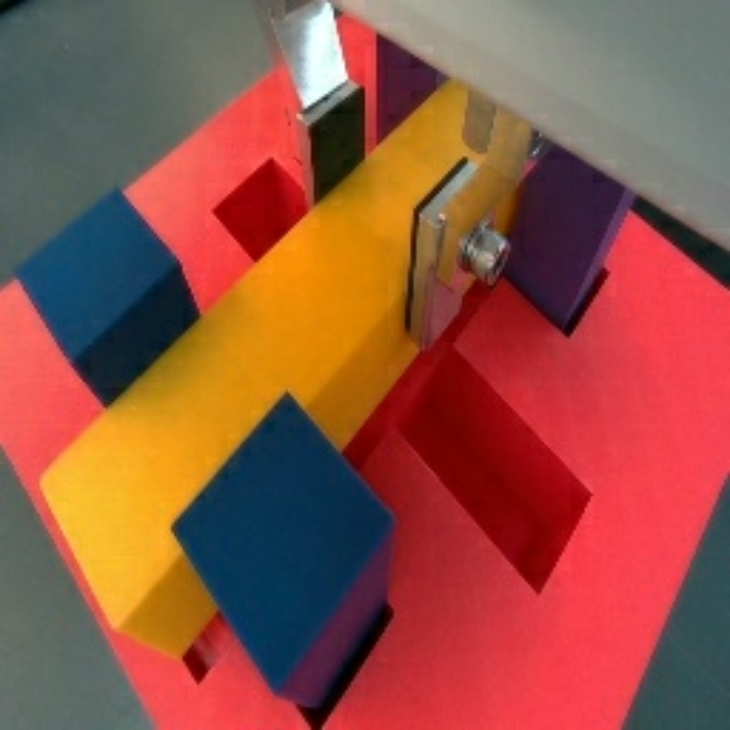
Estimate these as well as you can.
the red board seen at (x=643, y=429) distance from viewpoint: 6.3 inches
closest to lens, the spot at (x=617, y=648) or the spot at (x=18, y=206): The spot at (x=617, y=648)
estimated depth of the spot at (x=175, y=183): 7.5 inches
